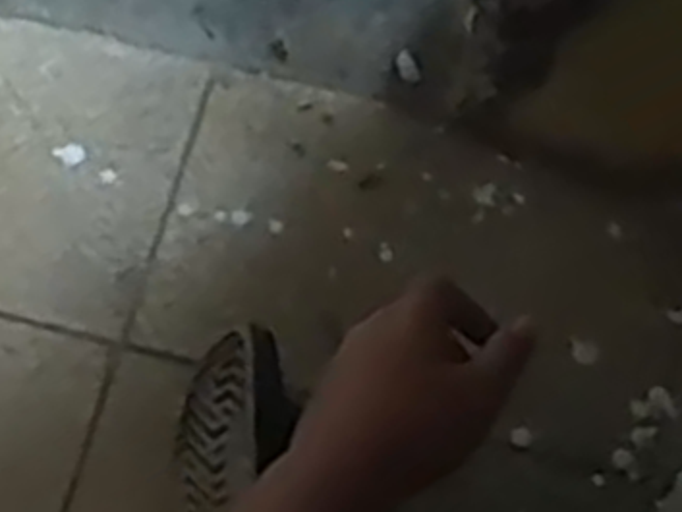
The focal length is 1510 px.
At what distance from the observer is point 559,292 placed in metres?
0.915

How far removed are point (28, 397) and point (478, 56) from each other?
1.146 ft

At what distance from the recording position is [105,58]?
95.2cm

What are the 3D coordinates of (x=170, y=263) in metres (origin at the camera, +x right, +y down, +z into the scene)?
(-0.100, 0.004, 0.884)

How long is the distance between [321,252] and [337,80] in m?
0.127

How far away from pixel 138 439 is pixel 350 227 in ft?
0.621

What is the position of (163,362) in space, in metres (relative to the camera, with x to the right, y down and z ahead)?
(-0.101, 0.060, 0.855)

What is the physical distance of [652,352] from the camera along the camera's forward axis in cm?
89.9

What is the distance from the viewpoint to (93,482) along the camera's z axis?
81.3 centimetres

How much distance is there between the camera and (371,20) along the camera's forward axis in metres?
0.965

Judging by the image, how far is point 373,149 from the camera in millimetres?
941

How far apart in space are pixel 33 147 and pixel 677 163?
390 millimetres

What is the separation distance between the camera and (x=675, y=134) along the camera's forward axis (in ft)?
3.050

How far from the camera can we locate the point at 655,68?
0.904 metres

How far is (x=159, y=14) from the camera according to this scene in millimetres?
961

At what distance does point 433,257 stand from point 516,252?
5.0cm

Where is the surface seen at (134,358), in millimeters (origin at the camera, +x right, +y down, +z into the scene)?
(-118, 58, 853)
